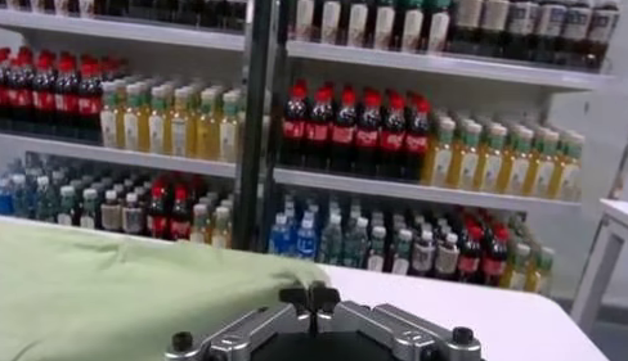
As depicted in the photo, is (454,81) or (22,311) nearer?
(22,311)

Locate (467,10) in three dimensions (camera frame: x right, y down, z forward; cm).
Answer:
(41.2, -45.5, 118.3)

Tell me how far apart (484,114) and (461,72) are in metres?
0.391

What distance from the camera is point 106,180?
1436 millimetres

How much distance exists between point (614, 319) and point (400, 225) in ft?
4.681

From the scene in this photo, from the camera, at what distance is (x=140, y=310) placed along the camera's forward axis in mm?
373

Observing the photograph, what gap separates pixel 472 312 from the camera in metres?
0.477

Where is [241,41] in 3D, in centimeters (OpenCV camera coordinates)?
(-20.3, -38.4, 119.8)

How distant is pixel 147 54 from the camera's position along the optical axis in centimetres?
149.4

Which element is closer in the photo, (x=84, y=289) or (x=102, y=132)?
(x=84, y=289)

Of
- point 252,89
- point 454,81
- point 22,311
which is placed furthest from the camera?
point 454,81

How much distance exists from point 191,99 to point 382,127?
0.572 meters

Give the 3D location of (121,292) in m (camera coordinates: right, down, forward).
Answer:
(-0.200, 0.116, 0.429)

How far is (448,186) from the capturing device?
1.250 meters

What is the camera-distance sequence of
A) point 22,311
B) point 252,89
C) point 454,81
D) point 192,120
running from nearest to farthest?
point 22,311, point 252,89, point 192,120, point 454,81

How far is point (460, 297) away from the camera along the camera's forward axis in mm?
506

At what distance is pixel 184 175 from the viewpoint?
1459 millimetres

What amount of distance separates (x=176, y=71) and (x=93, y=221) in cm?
59.0

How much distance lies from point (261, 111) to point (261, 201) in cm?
25.4

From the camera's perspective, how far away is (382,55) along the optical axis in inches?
46.50

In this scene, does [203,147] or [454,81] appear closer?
[203,147]

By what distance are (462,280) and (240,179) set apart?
73.1 cm

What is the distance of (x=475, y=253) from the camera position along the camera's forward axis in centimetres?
126.3
